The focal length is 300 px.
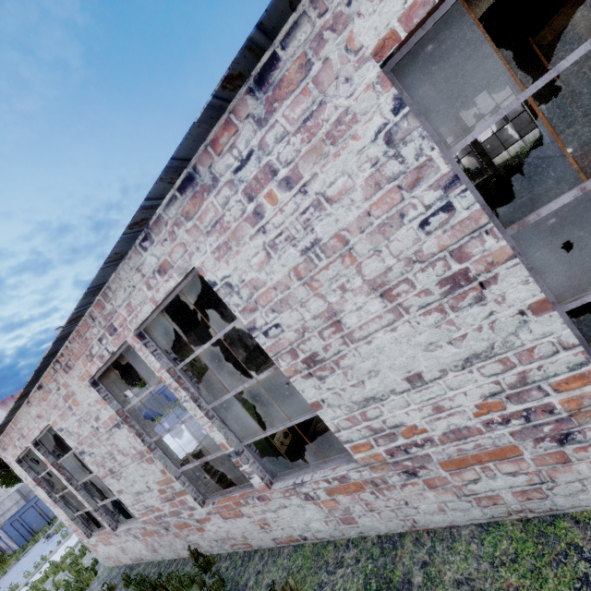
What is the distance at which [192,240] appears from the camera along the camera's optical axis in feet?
10.8

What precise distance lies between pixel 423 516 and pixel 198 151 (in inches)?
191

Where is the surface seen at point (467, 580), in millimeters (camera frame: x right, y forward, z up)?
(1736, 2979, -2871)

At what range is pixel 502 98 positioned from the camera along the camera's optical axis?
60.4ft

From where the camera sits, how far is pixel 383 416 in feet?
10.7

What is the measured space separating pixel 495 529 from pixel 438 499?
1.90 feet

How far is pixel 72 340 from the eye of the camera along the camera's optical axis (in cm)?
497

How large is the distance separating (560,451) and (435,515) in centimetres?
165

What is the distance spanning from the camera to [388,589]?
11.1ft

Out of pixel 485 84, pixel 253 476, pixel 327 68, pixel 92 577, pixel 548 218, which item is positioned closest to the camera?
pixel 327 68

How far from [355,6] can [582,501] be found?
15.2ft

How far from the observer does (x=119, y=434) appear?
5621 mm

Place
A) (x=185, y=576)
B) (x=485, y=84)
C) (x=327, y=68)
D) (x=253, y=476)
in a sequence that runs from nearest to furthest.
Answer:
(x=327, y=68) < (x=253, y=476) < (x=185, y=576) < (x=485, y=84)

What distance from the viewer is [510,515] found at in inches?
124

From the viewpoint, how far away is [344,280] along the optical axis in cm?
282

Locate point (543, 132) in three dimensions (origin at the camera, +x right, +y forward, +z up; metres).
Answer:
(9.24, 11.02, 6.08)

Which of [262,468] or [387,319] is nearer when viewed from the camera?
[387,319]

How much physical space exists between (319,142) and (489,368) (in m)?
2.47

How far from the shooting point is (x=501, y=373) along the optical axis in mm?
2621

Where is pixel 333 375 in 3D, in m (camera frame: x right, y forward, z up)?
(0.43, 3.29, -0.89)

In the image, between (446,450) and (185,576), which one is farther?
(185,576)

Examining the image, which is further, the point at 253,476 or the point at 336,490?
the point at 253,476

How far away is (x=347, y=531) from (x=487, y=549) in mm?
1854
